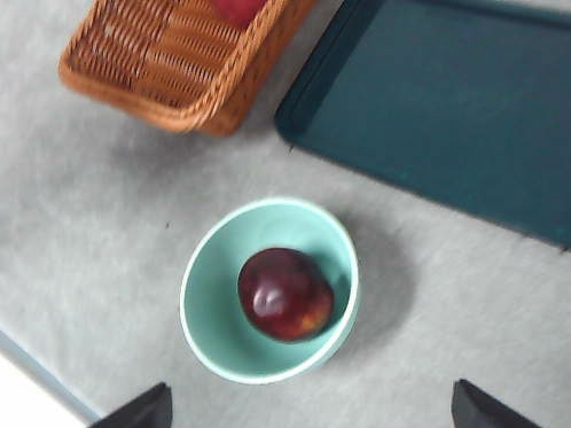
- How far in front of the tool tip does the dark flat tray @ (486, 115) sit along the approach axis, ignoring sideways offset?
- ~0.272 m
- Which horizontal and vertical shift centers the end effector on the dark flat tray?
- 0.121 m to the right / 0.044 m up
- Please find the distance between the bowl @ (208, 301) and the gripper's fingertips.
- ~0.244 m
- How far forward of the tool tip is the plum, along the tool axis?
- ~0.183 m
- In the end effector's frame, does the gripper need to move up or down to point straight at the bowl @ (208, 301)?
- down
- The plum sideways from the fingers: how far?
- 0.016 m to the left
